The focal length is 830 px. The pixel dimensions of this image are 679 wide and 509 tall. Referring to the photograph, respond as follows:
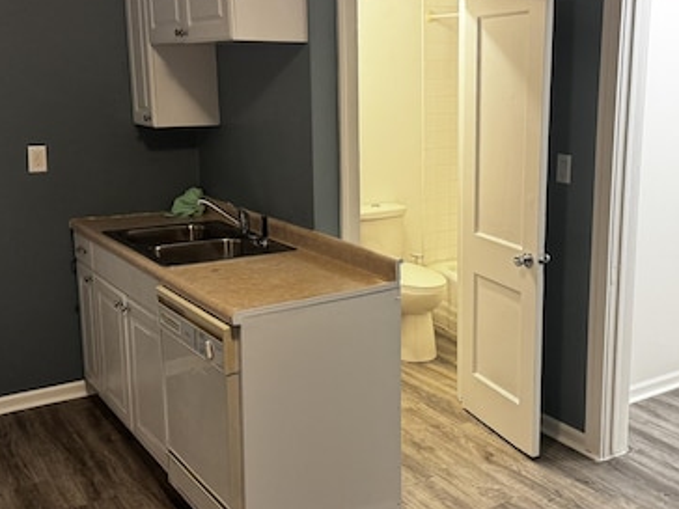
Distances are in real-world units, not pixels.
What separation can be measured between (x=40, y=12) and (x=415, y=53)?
204 centimetres

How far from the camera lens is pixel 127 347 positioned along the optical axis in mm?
3449

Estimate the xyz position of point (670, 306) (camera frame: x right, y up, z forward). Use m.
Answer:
(1.62, -0.26, 3.93)

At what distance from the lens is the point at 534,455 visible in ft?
11.0

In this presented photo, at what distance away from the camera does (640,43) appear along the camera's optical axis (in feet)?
9.58

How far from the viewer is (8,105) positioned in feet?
12.2

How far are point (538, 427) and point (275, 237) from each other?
1.33 metres

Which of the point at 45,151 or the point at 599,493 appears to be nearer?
the point at 599,493

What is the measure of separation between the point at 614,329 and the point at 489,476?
0.76m

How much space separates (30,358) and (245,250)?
4.19 ft

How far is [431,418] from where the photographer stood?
12.4 feet

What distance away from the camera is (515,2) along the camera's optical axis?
121 inches

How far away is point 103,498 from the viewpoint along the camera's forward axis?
10.5 feet

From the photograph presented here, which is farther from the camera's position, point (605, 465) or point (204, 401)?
point (605, 465)

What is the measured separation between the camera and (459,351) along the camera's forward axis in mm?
3788

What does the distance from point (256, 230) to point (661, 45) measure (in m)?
1.97

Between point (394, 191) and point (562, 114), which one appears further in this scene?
point (394, 191)

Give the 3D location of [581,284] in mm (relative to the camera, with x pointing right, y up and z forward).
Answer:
(968, -121, 3259)

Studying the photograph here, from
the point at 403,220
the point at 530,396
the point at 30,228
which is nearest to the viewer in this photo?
the point at 530,396

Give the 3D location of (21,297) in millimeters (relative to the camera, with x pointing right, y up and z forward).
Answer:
(-1423, -188, 3945)

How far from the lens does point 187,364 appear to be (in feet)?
9.28

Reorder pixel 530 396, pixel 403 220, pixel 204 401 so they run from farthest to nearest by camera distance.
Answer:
pixel 403 220 → pixel 530 396 → pixel 204 401

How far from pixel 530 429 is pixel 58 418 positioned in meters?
2.10
